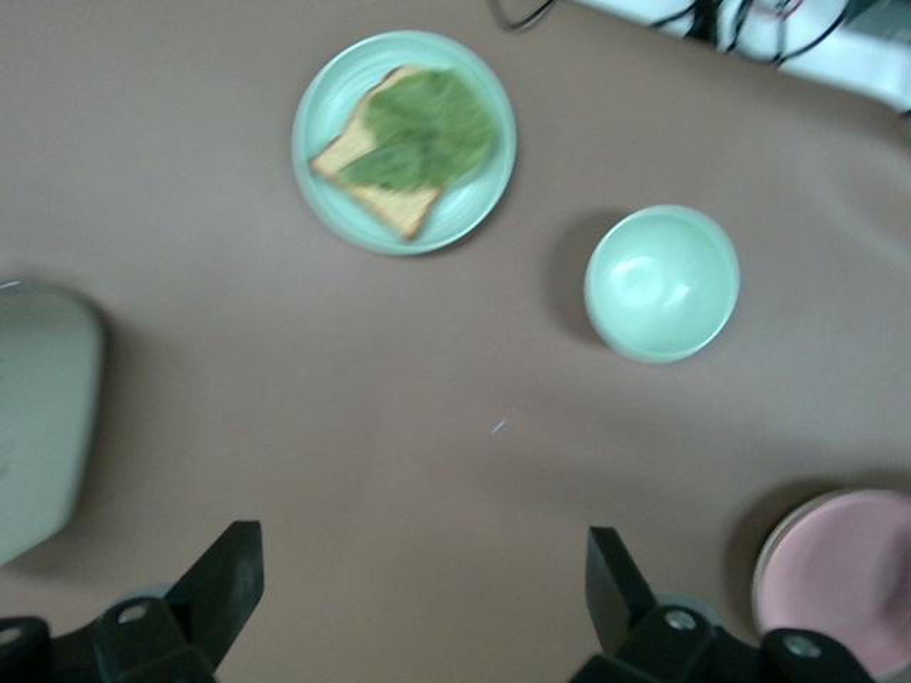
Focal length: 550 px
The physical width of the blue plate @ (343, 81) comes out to 21.0 centimeters.
